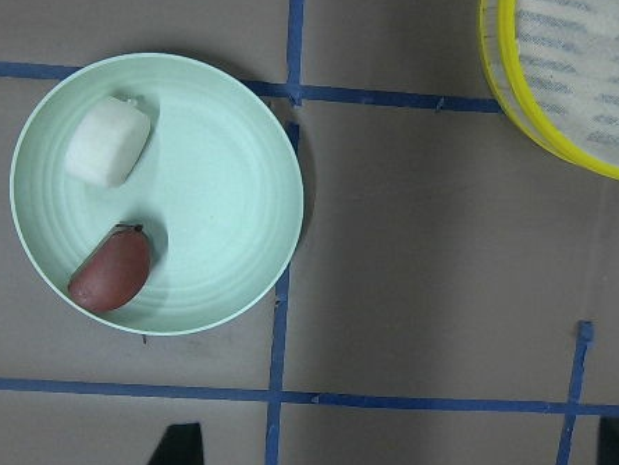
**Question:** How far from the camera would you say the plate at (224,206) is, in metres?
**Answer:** 0.480

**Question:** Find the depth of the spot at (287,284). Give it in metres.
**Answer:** 0.508

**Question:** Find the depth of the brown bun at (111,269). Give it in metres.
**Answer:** 0.451

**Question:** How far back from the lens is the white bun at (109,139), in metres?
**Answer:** 0.442

